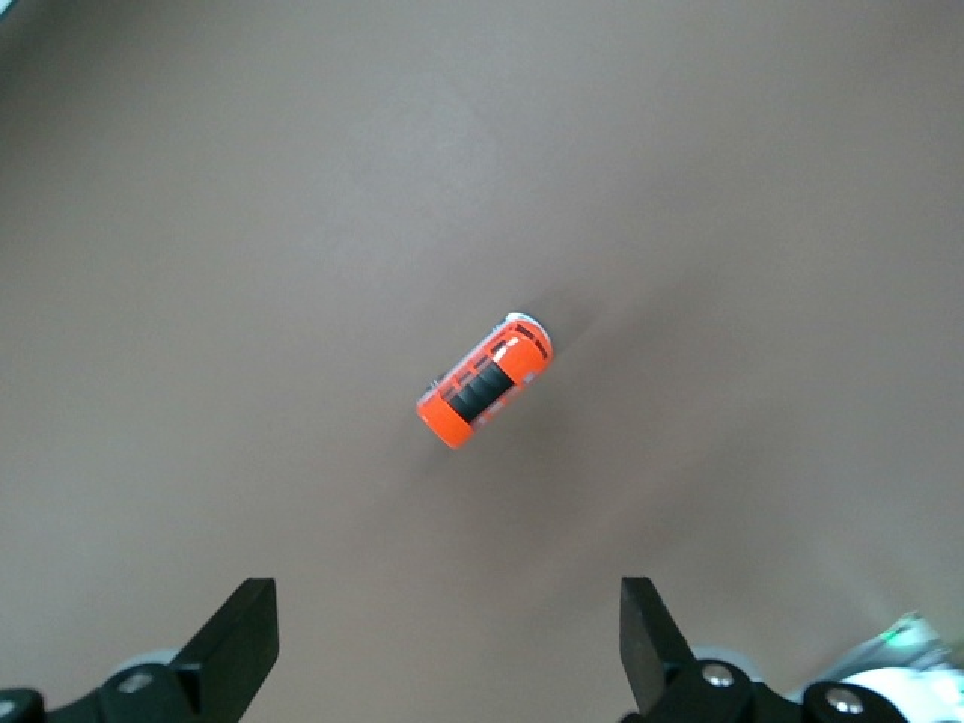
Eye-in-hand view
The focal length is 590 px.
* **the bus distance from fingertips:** 299 millimetres
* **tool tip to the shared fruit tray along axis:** Not found
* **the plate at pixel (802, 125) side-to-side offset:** Can't see any plate
